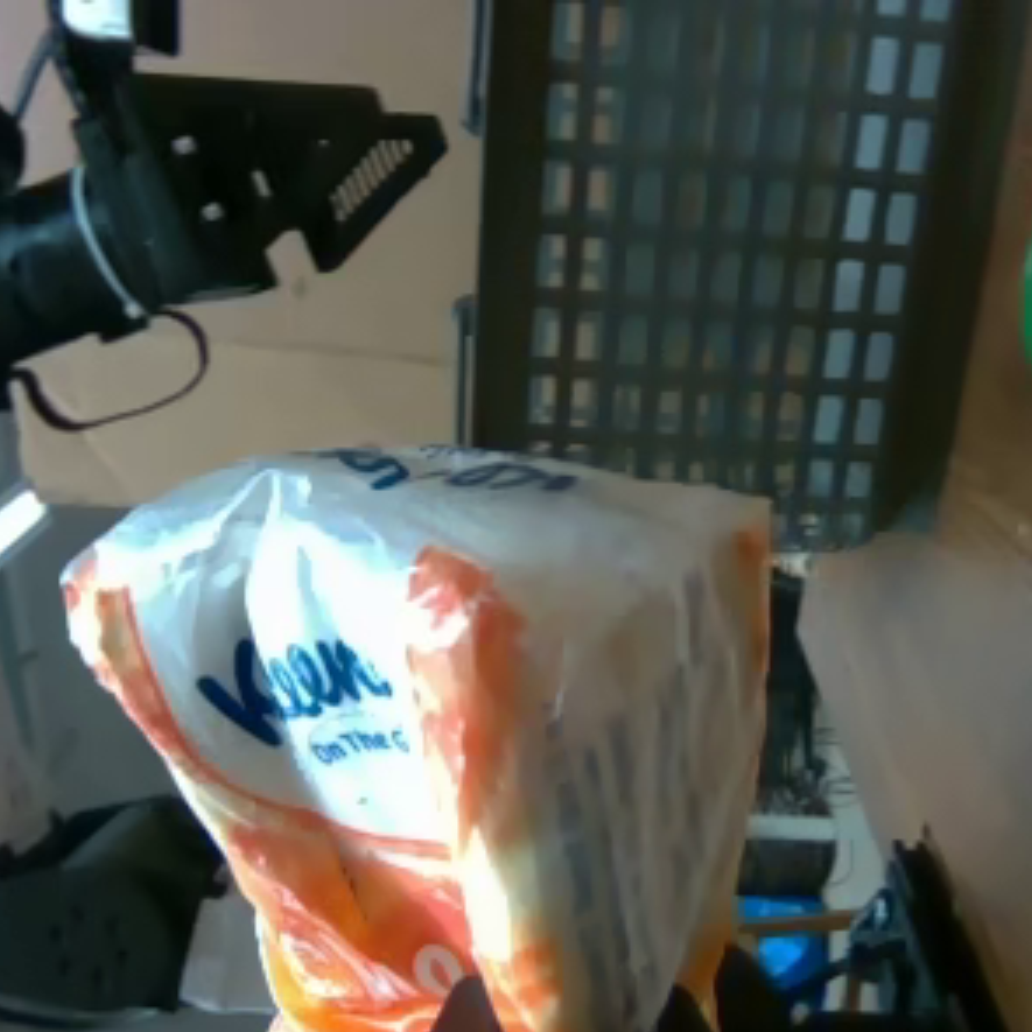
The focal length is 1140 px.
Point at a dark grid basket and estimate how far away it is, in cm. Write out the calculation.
Location: (739, 141)
Edges: (484, 256), (977, 278)
Apparent size = √((977 - 484)² + (278 - 256)²) = 493 px
Physical size ≈ 26.5 cm
Depth = focal length · physical size / apparent size = 1140 · 26.5 / 493 = 61.3 cm
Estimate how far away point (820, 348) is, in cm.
61.7
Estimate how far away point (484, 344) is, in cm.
59.9
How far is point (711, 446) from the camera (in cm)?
63.5
